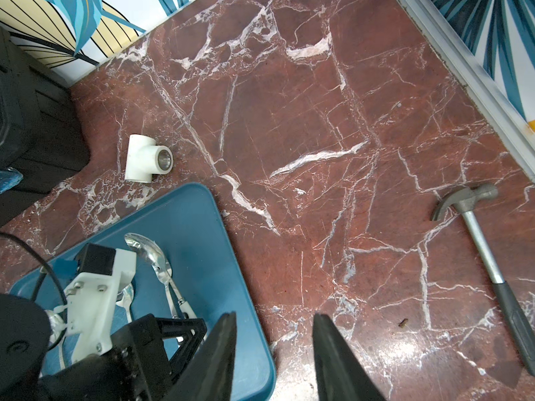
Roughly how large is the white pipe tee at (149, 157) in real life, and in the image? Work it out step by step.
True size ≈ 6.1 cm
Opposite edges: (147, 182), (152, 138)
Size in pixels = √((152 − 147)² + (182 − 138)²) = 44 px
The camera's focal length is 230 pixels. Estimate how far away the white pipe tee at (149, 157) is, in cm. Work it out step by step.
Distance = focal length × true size ÷ size in pixels = 230 × 6.1 ÷ 44 = 31.9 cm
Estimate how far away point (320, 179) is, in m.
0.290
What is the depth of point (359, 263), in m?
0.265
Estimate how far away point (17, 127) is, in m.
0.273
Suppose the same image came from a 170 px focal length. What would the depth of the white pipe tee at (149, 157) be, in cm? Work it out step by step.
Distance = focal length × true size ÷ size in pixels = 170 × 6.1 ÷ 44 = 23.6 cm
